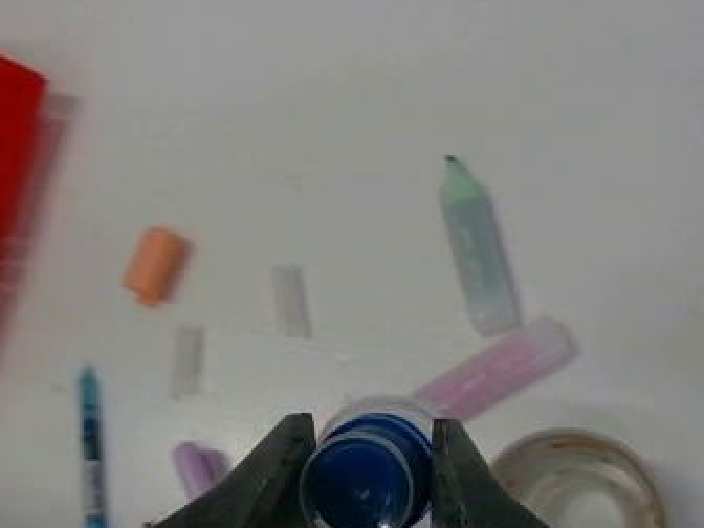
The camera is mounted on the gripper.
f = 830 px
> Range to point column 210, row 122 in cm? A rough figure will do.
53 cm.
> Judge whether point column 294, row 512 lies more than 20 cm away from the camera.
No.
> the depth at point column 179, row 40 in cm? A rough figure will do.
57 cm.
> How far off is point column 137, row 40 from whoever took this picture in cm? A rough figure will do.
58 cm.
